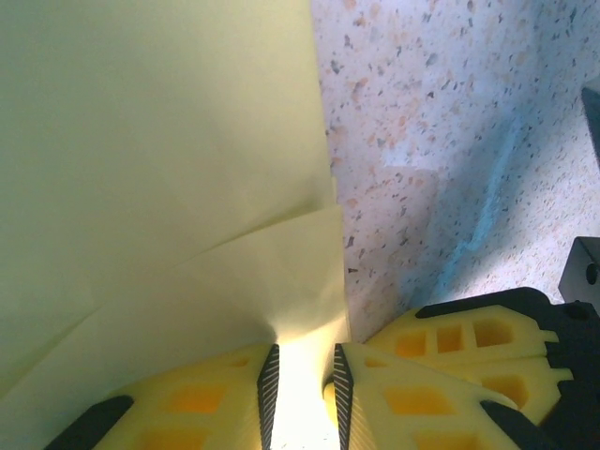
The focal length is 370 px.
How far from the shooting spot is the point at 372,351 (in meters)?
0.082

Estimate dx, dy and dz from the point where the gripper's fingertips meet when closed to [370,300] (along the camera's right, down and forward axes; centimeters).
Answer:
(2.1, -1.1, 2.0)

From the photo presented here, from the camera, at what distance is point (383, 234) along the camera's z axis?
0.101 metres

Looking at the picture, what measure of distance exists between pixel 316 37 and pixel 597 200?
0.262 m

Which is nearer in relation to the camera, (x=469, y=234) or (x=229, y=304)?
(x=229, y=304)

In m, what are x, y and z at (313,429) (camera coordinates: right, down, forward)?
(0.005, 0.072, 0.128)

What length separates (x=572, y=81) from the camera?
13.3cm

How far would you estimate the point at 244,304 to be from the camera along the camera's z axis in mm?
78

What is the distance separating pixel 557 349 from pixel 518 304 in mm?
18

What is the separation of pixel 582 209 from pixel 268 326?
0.232 metres

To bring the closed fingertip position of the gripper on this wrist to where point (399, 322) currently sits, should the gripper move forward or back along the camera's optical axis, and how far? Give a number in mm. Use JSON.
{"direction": "forward", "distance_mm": 30}

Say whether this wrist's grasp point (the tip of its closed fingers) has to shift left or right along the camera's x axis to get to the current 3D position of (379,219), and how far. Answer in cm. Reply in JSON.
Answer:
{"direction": "right", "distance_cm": 2.0}

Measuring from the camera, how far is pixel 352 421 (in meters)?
0.066

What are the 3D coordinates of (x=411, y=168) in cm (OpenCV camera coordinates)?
(2.9, -1.5, 9.5)

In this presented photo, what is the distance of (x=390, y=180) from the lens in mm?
92

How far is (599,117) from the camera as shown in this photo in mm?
87

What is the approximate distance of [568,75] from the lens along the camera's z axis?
0.421ft

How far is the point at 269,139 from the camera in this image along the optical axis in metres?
0.065

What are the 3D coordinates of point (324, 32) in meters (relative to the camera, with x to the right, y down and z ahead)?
(0.004, -0.033, 0.063)

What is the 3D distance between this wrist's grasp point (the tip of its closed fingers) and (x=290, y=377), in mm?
14

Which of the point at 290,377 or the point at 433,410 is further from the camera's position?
the point at 290,377

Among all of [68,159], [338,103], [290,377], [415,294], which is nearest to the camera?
[68,159]

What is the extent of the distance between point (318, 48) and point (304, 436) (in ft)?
0.397

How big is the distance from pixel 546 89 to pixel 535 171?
38 mm

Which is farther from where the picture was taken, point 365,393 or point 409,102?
point 409,102

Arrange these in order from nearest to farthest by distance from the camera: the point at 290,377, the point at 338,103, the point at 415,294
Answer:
the point at 338,103
the point at 290,377
the point at 415,294

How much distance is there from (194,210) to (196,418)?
0.109ft
